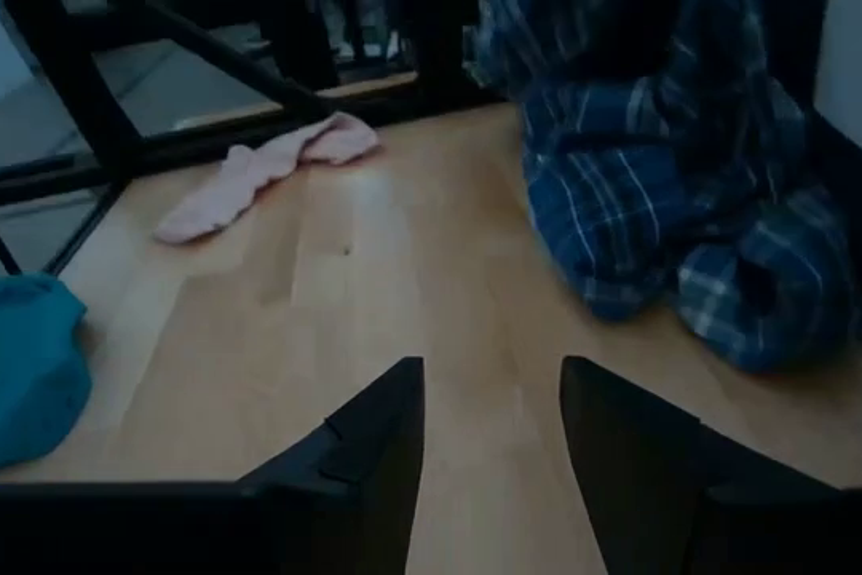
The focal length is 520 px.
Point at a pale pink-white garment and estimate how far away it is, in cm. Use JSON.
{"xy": [334, 141], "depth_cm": 51.2}
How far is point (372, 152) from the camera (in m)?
0.511
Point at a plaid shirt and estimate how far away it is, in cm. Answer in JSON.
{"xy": [685, 213], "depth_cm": 27.4}
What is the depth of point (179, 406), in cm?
28.4
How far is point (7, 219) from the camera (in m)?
0.536
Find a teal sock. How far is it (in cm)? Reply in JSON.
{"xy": [29, 312], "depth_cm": 33.6}
